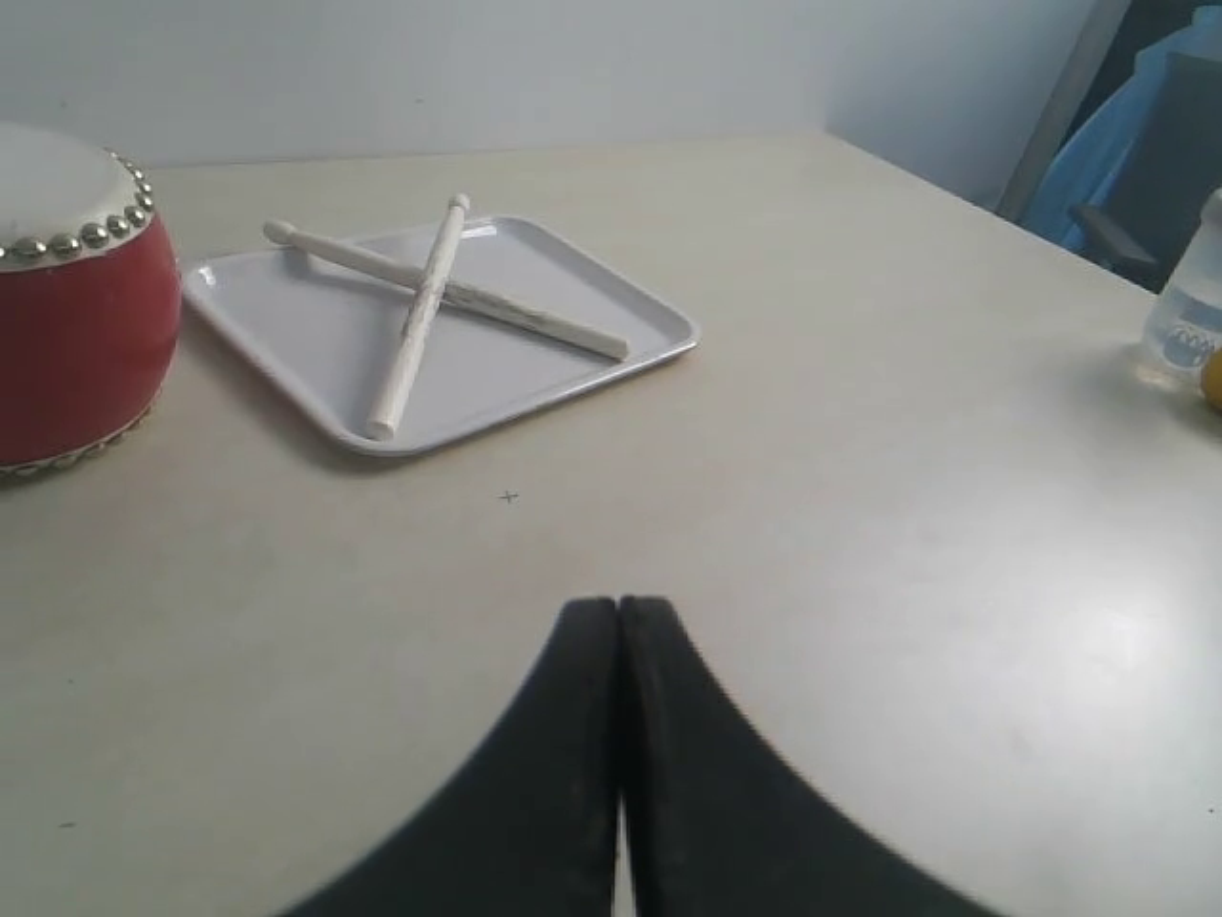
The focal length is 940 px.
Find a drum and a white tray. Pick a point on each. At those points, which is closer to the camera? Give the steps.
Drum: pixel (86, 256), depth ≈ 34.0 cm
White tray: pixel (312, 323), depth ≈ 50.8 cm
Depths: 34.0 < 50.8
Closer to the camera: drum
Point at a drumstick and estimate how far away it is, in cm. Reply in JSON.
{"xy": [464, 297], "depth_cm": 55.0}
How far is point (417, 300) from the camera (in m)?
0.516
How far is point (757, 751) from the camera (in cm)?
8.1
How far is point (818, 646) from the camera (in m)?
0.390
